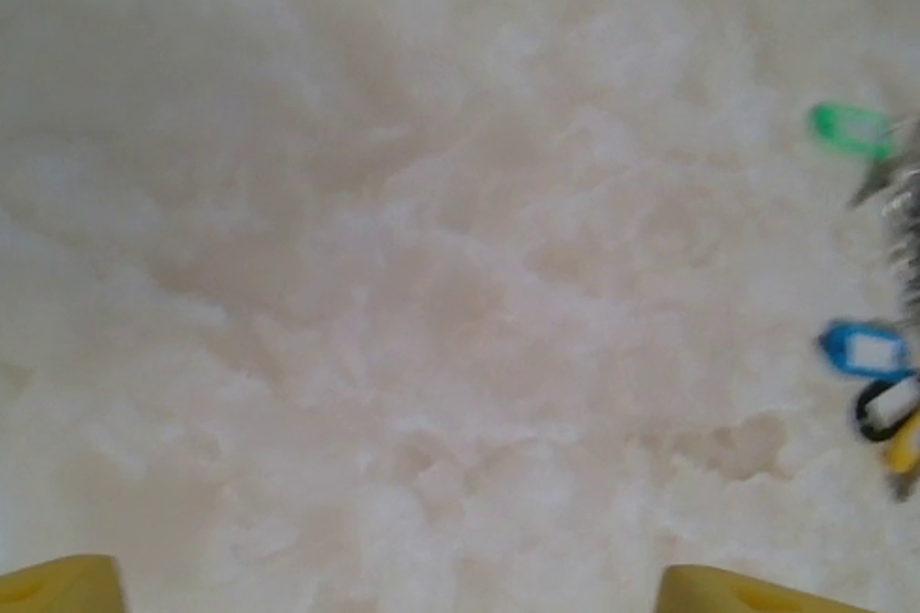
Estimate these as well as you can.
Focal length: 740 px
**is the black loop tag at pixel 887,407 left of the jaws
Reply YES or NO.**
NO

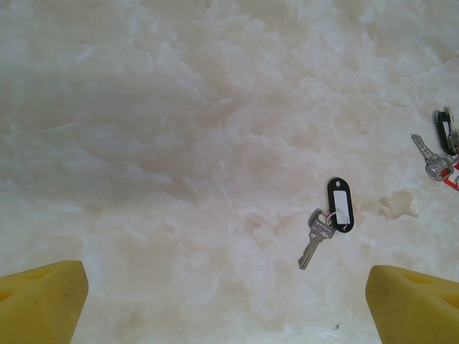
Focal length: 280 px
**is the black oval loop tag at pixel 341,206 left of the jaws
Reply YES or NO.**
NO

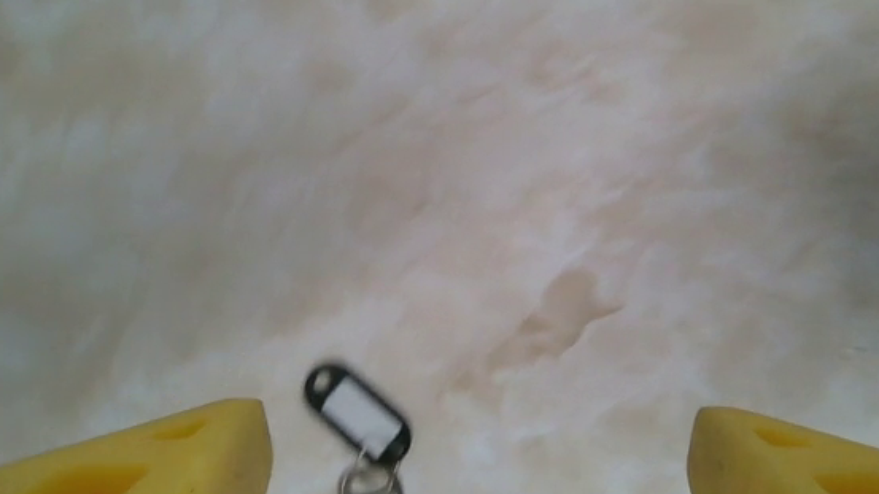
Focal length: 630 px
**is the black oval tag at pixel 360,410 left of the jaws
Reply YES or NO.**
YES

